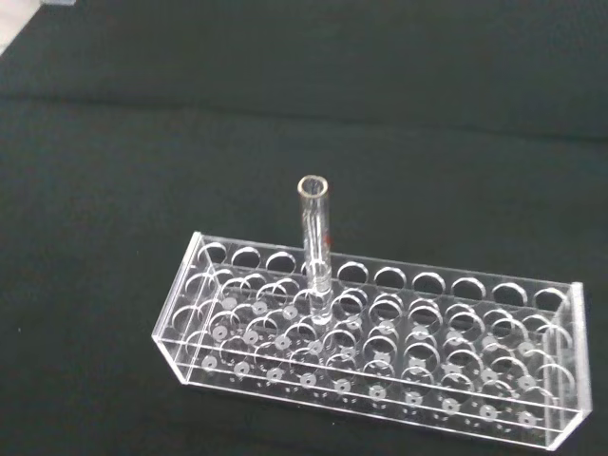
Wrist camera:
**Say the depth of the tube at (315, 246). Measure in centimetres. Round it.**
35 centimetres

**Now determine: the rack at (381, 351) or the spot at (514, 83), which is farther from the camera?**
The spot at (514, 83)

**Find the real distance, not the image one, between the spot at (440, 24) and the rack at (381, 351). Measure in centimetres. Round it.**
41 centimetres

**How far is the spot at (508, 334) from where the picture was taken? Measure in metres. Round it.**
0.40 metres

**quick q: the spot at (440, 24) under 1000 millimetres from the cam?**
Yes

